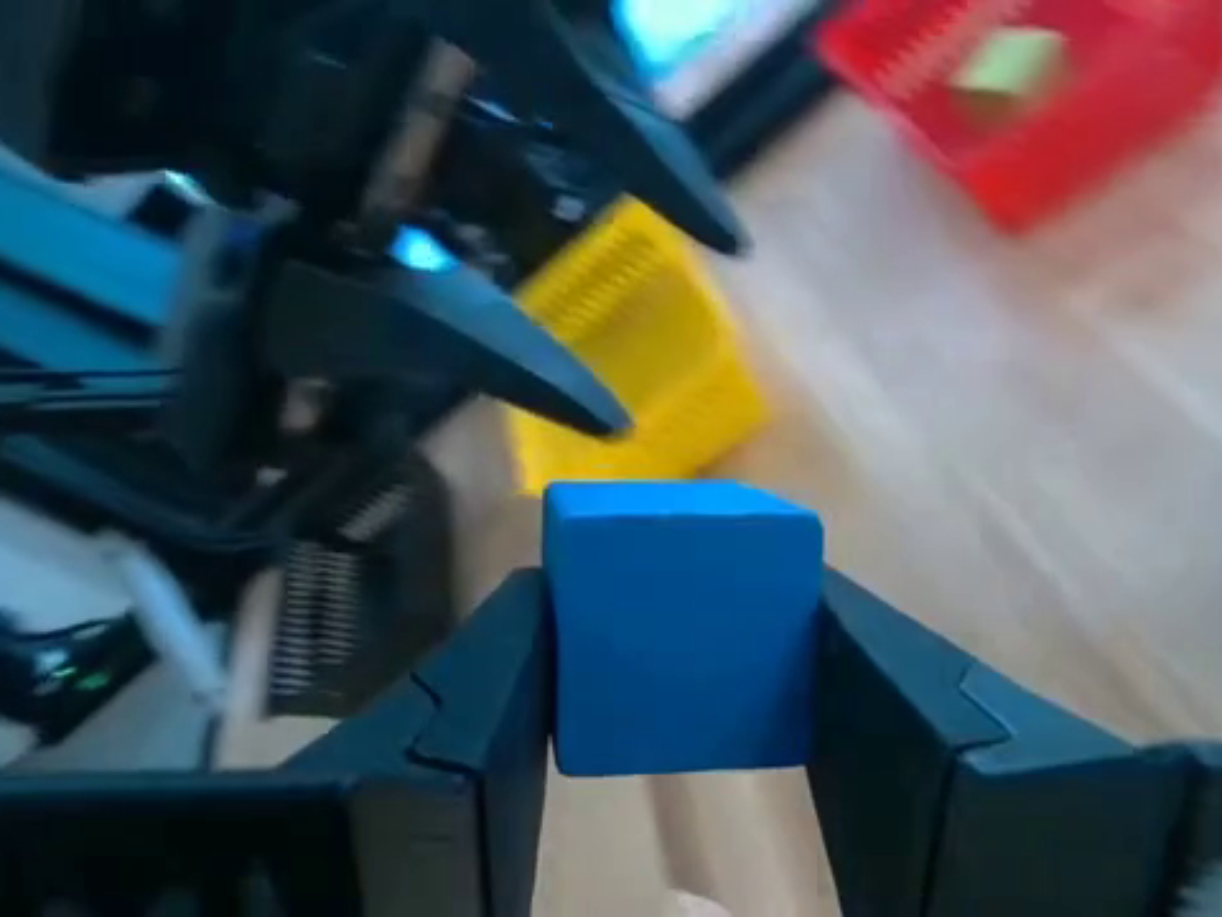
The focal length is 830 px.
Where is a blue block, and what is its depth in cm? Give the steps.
Position in the image: (683, 561)
Edges: (556, 629), (815, 629)
Size in pixels = 815 − 556 = 259 px
True size ≈ 2.9 cm
Distance = focal length × true size / size in pixels = 830 × 2.9 / 259 = 9.3 cm
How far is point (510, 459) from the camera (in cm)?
49.4
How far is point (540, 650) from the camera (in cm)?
8.9
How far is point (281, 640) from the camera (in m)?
0.459
